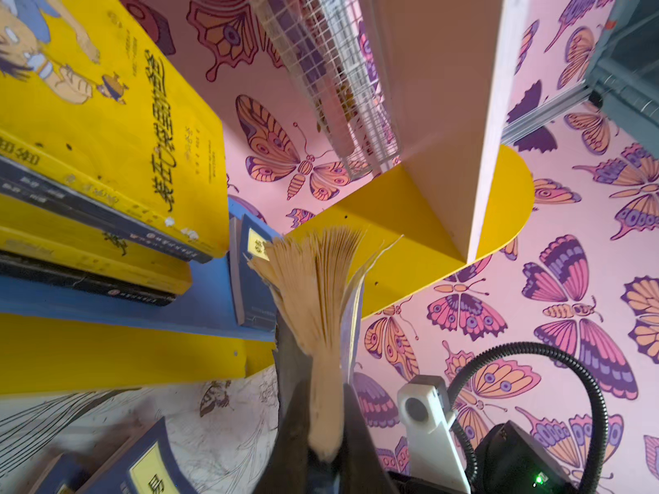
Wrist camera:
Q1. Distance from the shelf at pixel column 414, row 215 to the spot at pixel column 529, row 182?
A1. 160 millimeters

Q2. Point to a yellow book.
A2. column 94, row 128

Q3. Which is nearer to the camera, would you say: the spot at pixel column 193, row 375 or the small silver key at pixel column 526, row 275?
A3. not in the image

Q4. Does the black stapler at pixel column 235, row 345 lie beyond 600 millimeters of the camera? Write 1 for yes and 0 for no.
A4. not in frame

